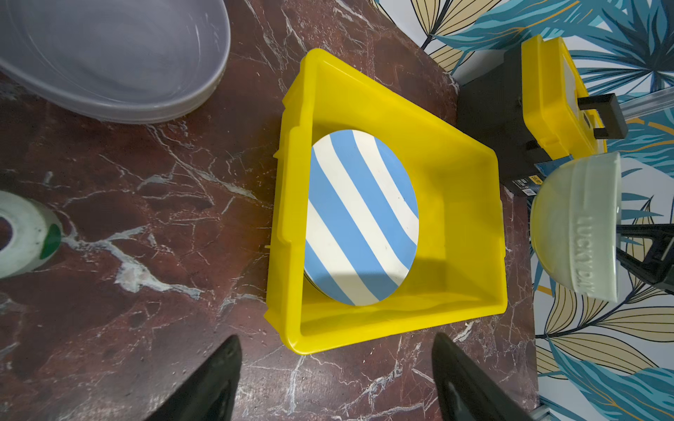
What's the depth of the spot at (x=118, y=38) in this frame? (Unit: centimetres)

21.2 centimetres

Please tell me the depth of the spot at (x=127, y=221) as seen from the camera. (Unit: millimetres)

204 millimetres

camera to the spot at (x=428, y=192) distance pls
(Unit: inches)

17.4 inches

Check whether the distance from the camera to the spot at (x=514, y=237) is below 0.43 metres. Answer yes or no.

no

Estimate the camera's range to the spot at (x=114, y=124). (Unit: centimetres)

20.7 centimetres

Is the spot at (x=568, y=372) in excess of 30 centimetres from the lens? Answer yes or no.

yes

